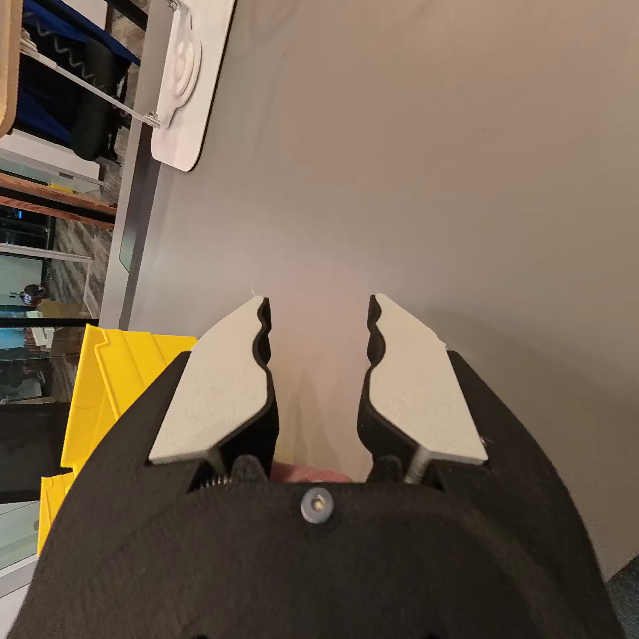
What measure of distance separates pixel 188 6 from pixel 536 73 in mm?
449

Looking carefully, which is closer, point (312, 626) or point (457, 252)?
point (312, 626)

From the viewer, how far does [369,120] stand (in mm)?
185

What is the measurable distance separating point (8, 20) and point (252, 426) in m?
0.395

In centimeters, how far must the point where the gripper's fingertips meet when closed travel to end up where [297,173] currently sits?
14.3

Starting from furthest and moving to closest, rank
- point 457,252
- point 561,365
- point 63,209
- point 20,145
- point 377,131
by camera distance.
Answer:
point 20,145
point 63,209
point 377,131
point 457,252
point 561,365

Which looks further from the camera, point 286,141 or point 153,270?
point 153,270

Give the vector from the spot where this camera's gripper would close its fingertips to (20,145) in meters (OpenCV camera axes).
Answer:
(-2.878, -1.665, 2.435)

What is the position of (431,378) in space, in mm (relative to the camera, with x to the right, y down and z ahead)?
(33, 18, 80)

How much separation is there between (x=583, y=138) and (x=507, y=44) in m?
0.066

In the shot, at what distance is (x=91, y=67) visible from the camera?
122.1cm

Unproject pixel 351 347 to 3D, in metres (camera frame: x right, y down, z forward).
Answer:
(0.023, 0.020, 0.192)

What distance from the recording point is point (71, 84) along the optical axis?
1.393m

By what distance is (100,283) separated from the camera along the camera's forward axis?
3164 mm

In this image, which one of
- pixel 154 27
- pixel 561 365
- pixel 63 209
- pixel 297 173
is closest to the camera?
pixel 561 365

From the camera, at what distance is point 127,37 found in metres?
2.678

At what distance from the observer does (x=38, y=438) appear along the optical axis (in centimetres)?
90.0

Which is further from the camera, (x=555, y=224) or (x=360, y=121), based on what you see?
(x=360, y=121)

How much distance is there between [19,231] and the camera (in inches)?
195.94

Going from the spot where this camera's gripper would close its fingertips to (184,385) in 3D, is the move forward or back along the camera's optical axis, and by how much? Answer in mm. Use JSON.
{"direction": "back", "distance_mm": 65}

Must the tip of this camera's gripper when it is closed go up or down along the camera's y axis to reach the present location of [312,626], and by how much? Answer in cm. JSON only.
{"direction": "down", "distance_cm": 5.3}

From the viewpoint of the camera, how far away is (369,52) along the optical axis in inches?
7.28

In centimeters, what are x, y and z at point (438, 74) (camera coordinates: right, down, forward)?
(7.0, -14.3, 15.6)

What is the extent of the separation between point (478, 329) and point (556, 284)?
3.8 centimetres

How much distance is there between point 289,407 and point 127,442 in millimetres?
174

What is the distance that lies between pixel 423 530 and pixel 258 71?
361 millimetres

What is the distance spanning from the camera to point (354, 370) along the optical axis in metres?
0.190
